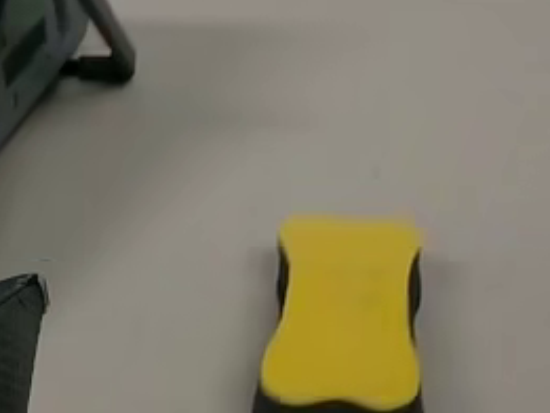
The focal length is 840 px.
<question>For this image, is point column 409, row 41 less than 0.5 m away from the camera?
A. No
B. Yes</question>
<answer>B.</answer>
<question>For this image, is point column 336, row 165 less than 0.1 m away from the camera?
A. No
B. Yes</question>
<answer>A.</answer>
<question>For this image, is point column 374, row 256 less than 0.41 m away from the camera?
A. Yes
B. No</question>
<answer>A.</answer>
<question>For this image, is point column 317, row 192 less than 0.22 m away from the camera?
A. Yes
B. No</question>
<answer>B.</answer>
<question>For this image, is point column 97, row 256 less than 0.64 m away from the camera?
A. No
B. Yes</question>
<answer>B.</answer>
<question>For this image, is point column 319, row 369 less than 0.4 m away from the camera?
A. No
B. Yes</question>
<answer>B.</answer>
